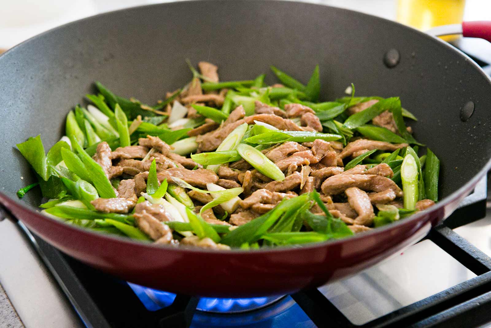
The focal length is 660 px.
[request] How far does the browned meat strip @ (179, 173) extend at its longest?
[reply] About 50 millimeters.
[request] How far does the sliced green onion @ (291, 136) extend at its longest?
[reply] About 60 millimeters.
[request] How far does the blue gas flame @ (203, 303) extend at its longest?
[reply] About 80 millimeters.
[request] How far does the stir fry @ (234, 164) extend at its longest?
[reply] About 252 millimeters.
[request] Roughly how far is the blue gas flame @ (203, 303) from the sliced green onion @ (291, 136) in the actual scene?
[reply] About 117 millimeters.
